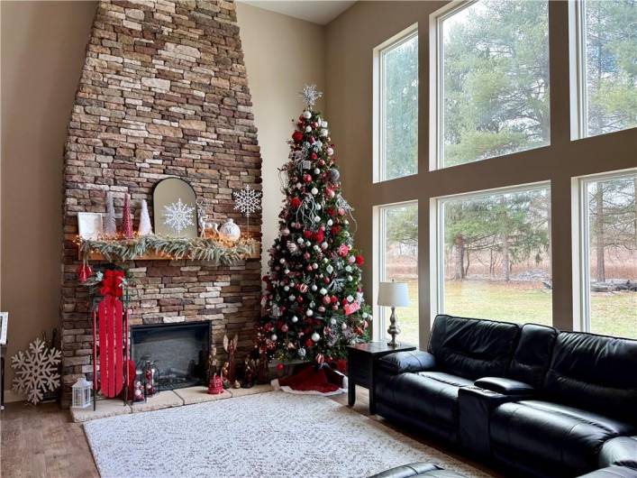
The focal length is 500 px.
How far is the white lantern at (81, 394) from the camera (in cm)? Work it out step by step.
Edges: (81, 376), (81, 408)
Physical span ≈ 29.9 cm
Apparent span = 408 − 376 = 32 px
Distance from the camera = focal length × physical span / apparent span = 500 × 29.9 / 32 = 467.2 cm
